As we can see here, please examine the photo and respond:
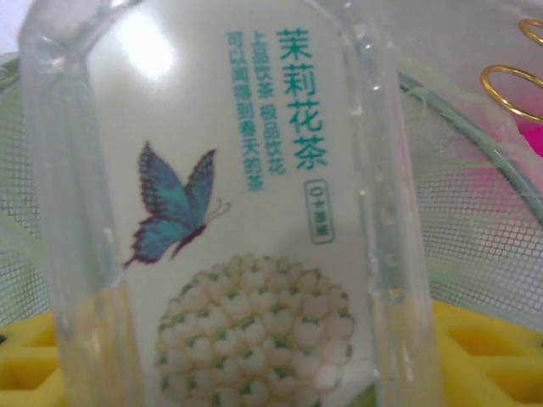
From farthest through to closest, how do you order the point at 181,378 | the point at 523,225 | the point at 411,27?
the point at 411,27 > the point at 523,225 > the point at 181,378

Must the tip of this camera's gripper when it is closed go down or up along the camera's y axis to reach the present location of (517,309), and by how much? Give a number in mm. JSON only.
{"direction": "down", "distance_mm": 22}

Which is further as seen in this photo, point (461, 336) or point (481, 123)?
point (481, 123)

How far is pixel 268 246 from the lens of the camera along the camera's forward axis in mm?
56

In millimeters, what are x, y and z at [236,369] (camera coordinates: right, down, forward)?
(-6, 28, 55)

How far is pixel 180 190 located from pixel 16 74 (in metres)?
0.125

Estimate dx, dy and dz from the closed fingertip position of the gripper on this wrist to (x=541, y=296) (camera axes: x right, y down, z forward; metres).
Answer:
(0.122, 0.013, 0.054)

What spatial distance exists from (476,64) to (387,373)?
0.339 m

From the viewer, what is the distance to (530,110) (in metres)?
0.330

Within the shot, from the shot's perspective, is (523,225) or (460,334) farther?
(523,225)

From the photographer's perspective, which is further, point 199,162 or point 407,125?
point 407,125

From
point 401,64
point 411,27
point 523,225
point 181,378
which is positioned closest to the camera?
point 181,378

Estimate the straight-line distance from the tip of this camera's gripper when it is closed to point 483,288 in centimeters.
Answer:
14.0

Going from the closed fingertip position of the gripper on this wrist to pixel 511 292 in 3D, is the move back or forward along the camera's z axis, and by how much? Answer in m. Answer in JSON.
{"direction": "forward", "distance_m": 0.066}

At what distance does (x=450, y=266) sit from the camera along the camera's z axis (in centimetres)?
19.8

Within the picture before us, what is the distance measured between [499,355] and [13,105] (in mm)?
179

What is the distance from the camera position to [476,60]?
30.2 cm

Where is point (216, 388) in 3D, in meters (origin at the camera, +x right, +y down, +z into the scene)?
(-0.009, 0.031, 0.054)

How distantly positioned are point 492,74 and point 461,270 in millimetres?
222

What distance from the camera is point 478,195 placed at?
186 millimetres

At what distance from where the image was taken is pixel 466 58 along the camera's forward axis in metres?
0.302

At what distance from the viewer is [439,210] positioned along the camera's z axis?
0.680 ft

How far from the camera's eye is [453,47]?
296mm

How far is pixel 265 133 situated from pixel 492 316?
0.573 feet

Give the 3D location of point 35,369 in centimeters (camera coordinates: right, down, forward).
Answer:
(-4.3, 3.0, 6.0)

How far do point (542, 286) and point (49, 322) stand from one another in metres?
0.190

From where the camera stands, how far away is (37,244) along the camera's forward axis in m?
0.161
